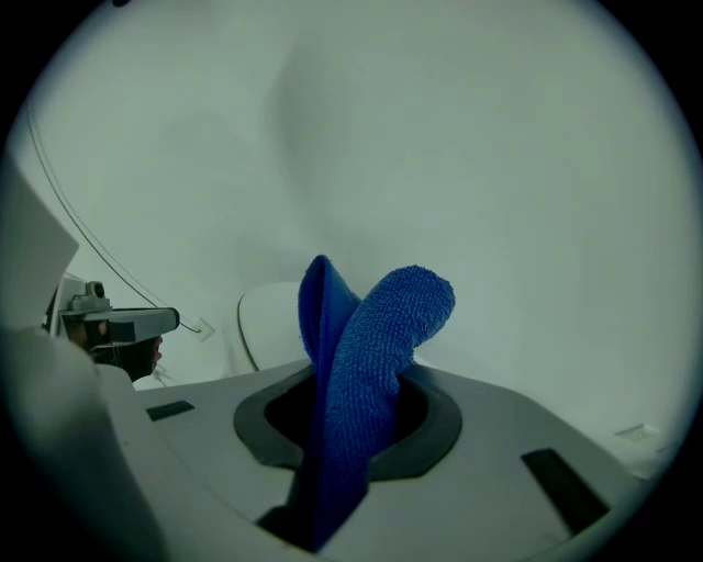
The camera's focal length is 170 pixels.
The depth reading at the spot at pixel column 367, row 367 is 0.063 meters.
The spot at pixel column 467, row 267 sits 0.248 meters from the camera.
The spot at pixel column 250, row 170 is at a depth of 0.528 meters.
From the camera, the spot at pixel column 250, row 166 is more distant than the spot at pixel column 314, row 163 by 0.170 meters.
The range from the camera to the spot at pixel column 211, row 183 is 0.454 meters.
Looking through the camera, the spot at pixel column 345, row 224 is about 0.394 meters away.
